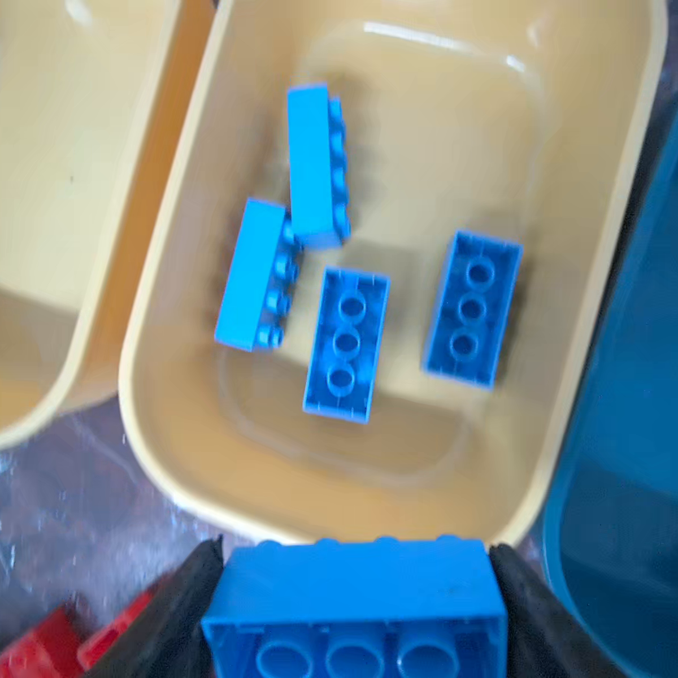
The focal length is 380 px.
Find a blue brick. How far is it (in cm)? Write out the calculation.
Pixel: (355, 605)
Endpoints: (209, 607), (504, 607)
Size in the image = 504 − 209 = 295 px
Physical size ≈ 5.2 cm
Distance from the camera = focal length × physical size ÷ size in the image = 380 × 5.2 ÷ 295 = 6.7 cm
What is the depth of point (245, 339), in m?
0.18
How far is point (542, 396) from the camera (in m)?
0.14
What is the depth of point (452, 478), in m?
0.19
